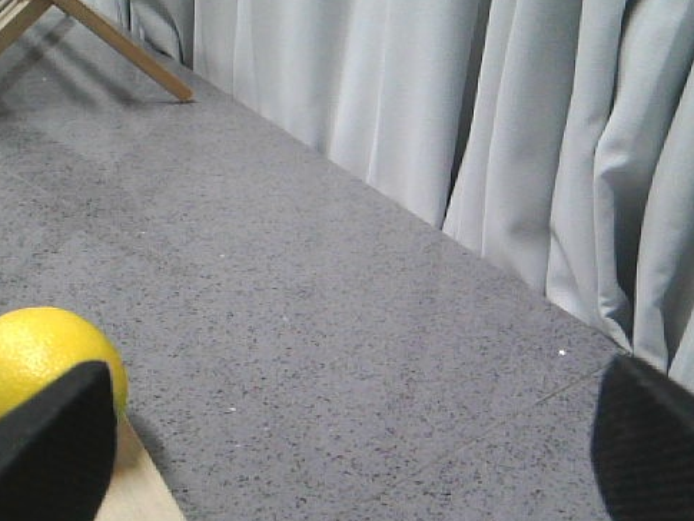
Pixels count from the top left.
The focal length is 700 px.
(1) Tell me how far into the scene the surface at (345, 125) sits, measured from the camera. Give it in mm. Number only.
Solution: 729
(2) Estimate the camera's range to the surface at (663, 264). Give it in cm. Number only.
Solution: 45.3
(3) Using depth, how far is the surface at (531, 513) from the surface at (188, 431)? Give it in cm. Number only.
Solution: 19.0
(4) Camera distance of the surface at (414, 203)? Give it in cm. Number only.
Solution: 65.8
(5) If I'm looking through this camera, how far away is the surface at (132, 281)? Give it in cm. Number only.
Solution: 52.0
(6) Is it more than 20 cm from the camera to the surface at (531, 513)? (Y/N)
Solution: Y
